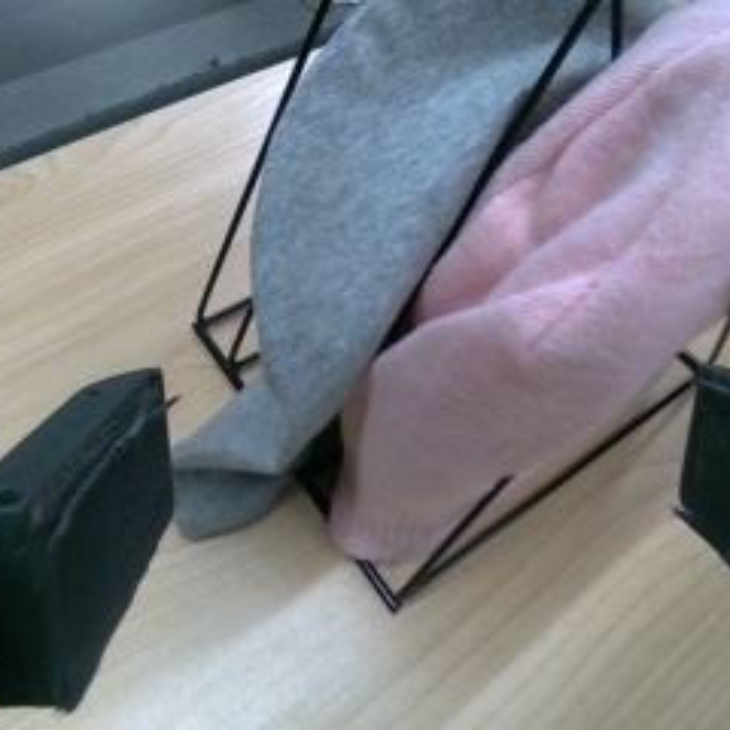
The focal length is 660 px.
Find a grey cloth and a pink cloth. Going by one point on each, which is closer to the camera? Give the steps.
Grey cloth: pixel (424, 71), depth ≈ 18.0 cm
Pink cloth: pixel (591, 269), depth ≈ 13.3 cm
Compare the depths: 13.3 < 18.0
Closer: pink cloth
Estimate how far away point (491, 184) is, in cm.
17.2
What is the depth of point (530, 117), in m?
0.18
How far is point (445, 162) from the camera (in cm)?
17.9
